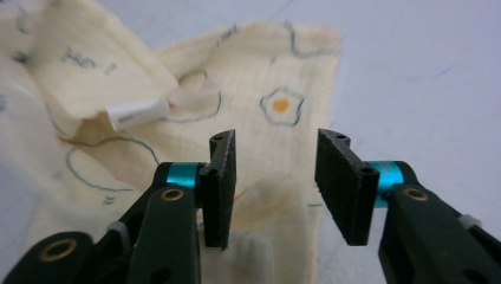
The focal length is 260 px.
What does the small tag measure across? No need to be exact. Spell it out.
fourteen millimetres
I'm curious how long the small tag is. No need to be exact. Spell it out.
thirty-six millimetres
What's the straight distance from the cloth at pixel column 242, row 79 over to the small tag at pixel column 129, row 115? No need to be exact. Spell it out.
eighty-three millimetres
